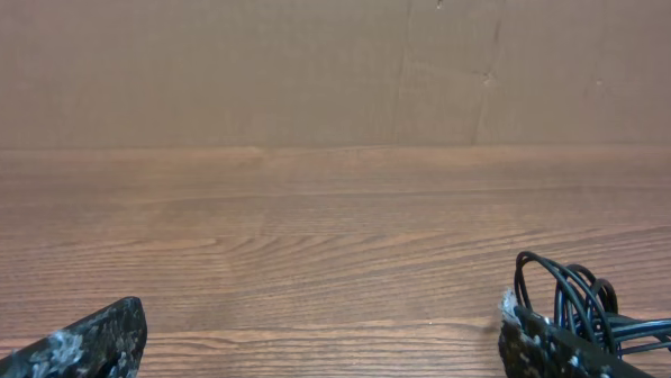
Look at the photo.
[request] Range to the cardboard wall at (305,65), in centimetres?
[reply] 56.8 cm
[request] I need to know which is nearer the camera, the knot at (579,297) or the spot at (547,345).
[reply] the spot at (547,345)
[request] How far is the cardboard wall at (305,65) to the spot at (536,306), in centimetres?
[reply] 44.5 cm
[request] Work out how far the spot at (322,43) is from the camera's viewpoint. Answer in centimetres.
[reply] 55.5 cm
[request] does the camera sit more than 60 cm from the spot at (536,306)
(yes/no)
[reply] no
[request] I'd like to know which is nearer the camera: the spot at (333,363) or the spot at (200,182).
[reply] the spot at (333,363)
